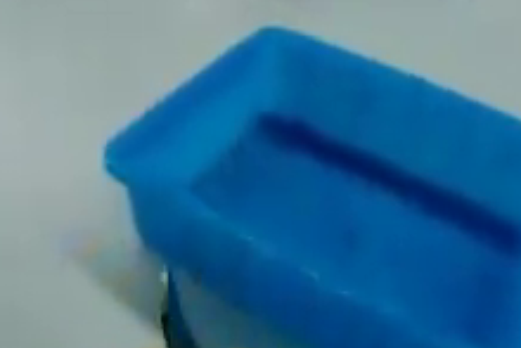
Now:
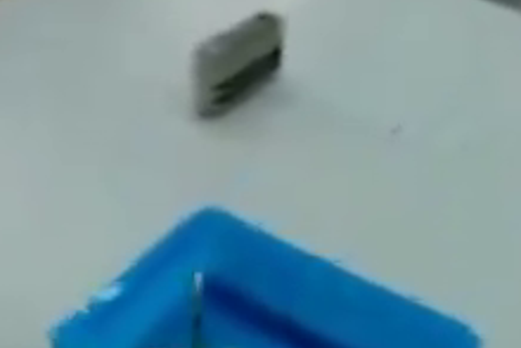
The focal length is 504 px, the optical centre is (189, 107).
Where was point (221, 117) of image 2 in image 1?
out of view
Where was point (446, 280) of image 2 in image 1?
hidden
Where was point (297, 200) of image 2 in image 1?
[351, 48]
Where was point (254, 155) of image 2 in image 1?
[301, 10]
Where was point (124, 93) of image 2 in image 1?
out of view
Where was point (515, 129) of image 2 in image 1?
out of view
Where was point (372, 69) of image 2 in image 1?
out of view
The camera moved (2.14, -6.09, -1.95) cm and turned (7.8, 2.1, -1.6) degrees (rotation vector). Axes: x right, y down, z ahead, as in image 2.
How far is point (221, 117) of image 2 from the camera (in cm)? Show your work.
Same point in image 1: out of view, so can't triangulate
Estimated depth: about 47.1 cm
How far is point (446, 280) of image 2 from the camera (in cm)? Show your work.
Same point in image 1: hidden, so can't triangulate
Estimated depth: about 29.0 cm
